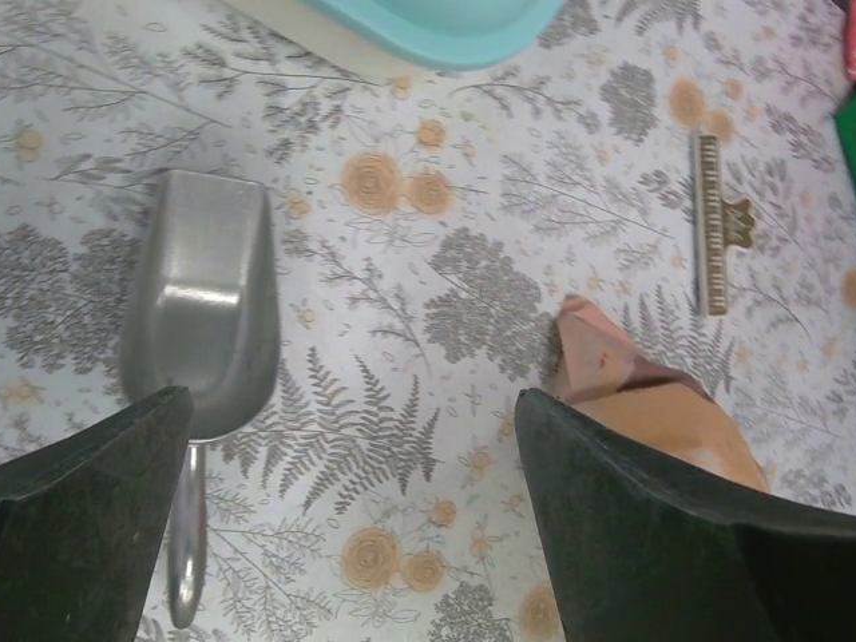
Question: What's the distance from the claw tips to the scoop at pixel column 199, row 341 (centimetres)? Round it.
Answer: 19 centimetres

